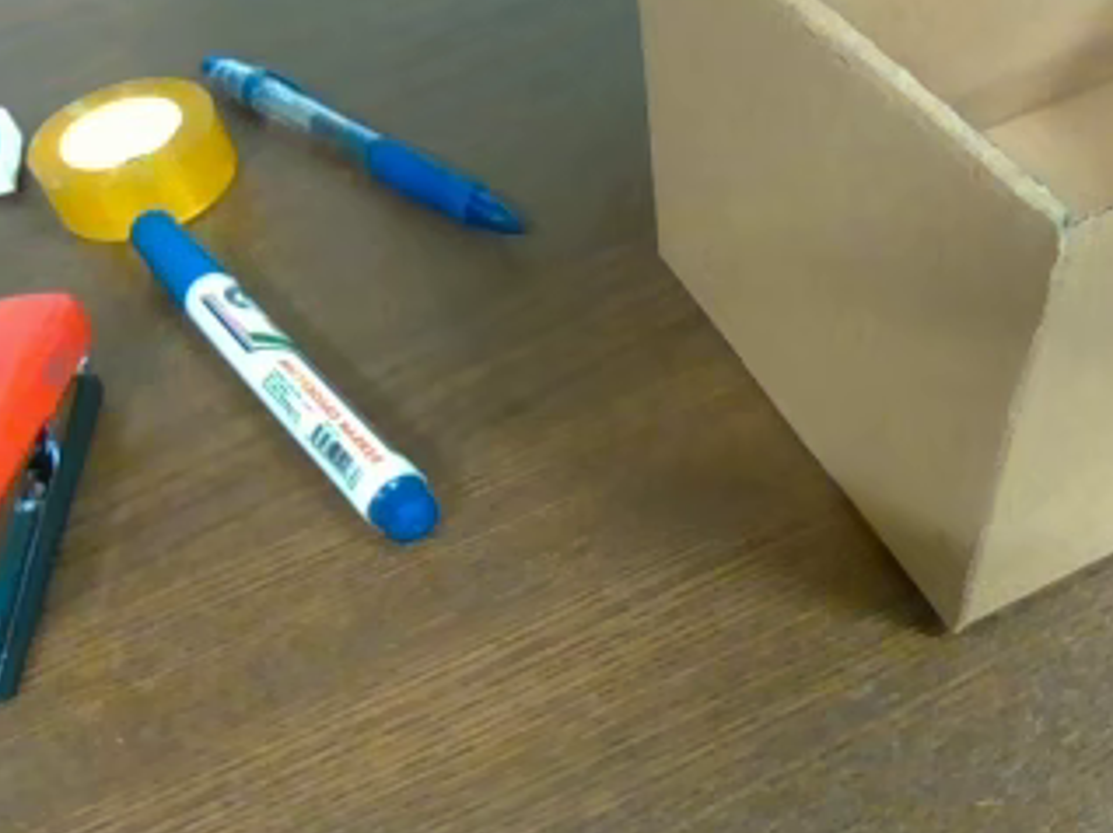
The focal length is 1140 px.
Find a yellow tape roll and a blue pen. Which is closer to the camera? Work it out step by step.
Yellow tape roll: pixel (131, 152), depth ≈ 32.1 cm
Blue pen: pixel (246, 82), depth ≈ 35.4 cm
Compare the depths: 32.1 < 35.4
Closer to the camera: yellow tape roll
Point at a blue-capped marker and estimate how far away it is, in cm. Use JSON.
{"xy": [379, 484], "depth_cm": 24.9}
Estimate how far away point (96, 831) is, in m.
0.225
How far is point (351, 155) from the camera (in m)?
0.342
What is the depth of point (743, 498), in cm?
25.4
